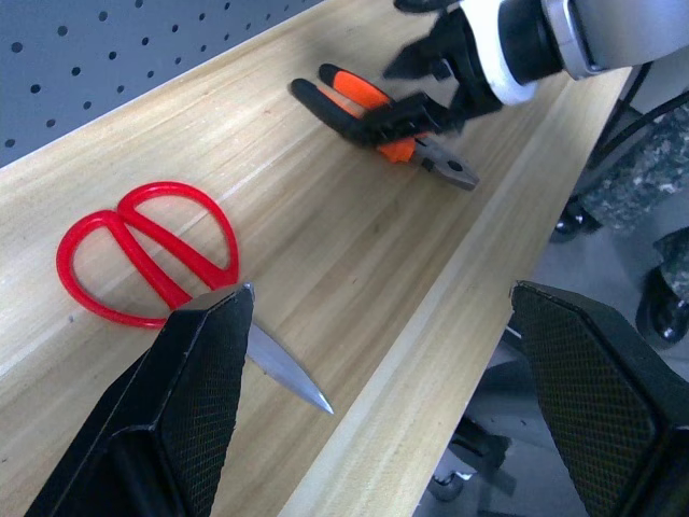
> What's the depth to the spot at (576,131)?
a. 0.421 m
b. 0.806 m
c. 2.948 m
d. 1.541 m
a. 0.421 m
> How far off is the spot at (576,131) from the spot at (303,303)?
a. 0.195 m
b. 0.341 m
b. 0.341 m
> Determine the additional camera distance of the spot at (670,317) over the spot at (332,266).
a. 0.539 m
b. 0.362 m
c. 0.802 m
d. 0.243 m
c. 0.802 m
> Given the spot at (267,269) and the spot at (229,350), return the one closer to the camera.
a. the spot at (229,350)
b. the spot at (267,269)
a. the spot at (229,350)
